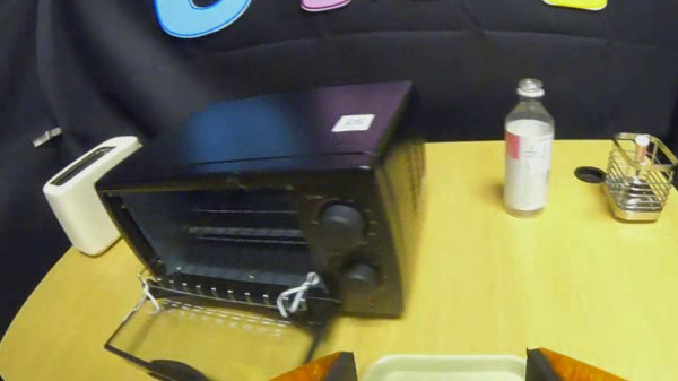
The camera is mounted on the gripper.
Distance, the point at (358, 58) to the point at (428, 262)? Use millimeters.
Approximately 559 mm.
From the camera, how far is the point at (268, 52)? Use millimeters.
It's 794 mm away.
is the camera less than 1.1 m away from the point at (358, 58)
Yes.
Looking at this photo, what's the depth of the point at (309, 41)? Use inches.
Roughly 30.1 in from the viewpoint.
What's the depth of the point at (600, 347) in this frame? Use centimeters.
Looks like 24.2 cm.
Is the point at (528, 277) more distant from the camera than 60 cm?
No.
